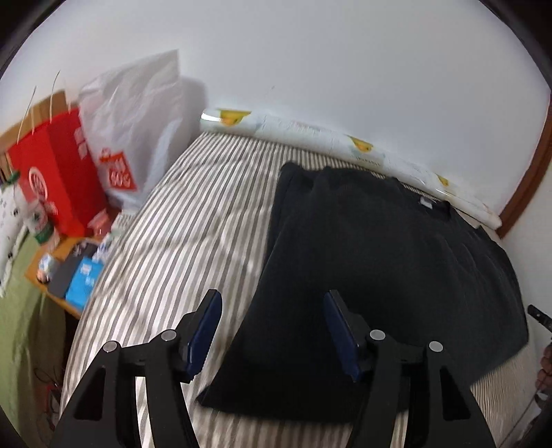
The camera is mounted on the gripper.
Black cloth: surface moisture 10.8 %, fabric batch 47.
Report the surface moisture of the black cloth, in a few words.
10.8 %
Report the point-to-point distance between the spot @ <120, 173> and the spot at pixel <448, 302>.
About 53.5 cm
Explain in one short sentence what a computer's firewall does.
It filters network traffic to block unwanted connections.
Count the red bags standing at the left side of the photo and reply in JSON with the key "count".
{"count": 1}
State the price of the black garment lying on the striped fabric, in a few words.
Can't tell from the photo.
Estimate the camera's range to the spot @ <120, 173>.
About 30.9 cm
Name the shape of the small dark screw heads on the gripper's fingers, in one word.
Round
